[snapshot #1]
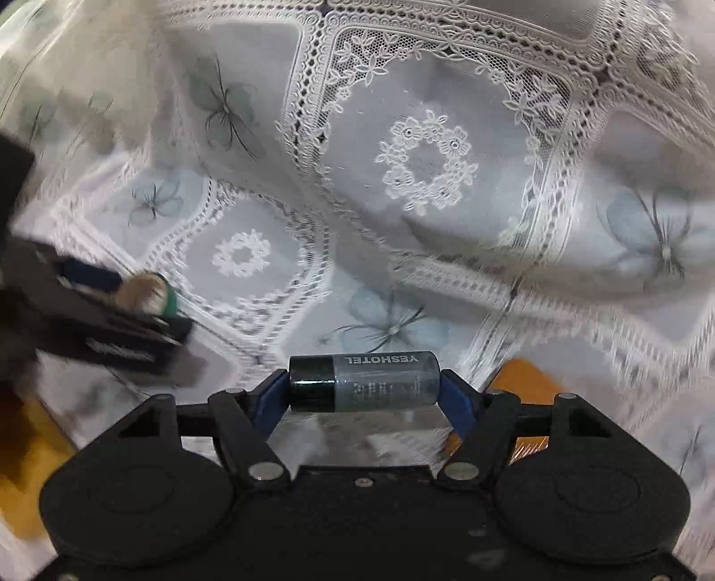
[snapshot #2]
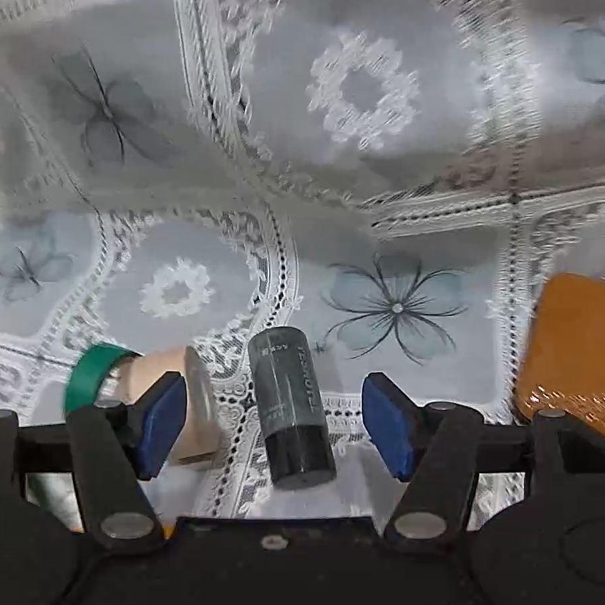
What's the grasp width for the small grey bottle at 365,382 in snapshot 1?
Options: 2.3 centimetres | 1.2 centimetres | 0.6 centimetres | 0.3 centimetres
2.3 centimetres
